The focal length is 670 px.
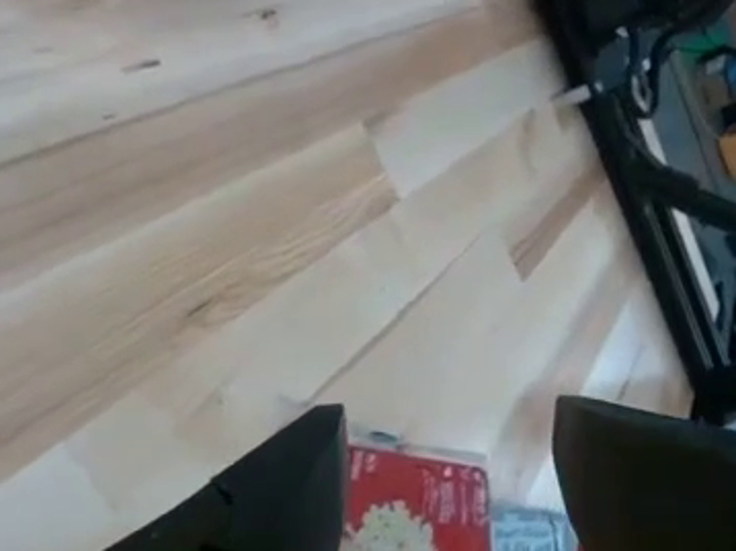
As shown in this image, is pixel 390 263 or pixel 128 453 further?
pixel 390 263

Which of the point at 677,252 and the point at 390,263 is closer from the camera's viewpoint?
the point at 390,263

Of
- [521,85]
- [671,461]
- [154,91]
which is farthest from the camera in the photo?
[521,85]

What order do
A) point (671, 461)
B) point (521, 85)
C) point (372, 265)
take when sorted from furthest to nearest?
point (521, 85) → point (372, 265) → point (671, 461)

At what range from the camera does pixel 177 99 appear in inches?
9.89

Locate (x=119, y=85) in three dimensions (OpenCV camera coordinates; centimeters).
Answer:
(-8.5, -6.5, 23.4)

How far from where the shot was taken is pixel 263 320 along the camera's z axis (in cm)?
25.8

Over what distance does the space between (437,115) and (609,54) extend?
251 millimetres

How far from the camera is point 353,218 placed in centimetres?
31.4

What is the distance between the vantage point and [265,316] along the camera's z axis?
0.26 meters

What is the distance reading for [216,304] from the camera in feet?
0.80

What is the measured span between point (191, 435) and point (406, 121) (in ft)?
0.70

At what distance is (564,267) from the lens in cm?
47.8

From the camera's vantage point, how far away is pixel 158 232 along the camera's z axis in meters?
0.23

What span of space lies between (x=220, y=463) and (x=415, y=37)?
0.895 ft

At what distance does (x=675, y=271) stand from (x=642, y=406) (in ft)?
0.50

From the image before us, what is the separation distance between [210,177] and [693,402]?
1.832 feet

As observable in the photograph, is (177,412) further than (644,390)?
No

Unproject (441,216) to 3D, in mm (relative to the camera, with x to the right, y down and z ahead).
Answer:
(41, -32, 370)

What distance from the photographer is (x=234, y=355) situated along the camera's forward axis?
0.800ft

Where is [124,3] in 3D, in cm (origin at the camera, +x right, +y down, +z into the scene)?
(-8.6, -9.6, 24.3)

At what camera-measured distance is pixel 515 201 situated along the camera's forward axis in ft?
1.45

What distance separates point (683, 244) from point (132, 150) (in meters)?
0.55
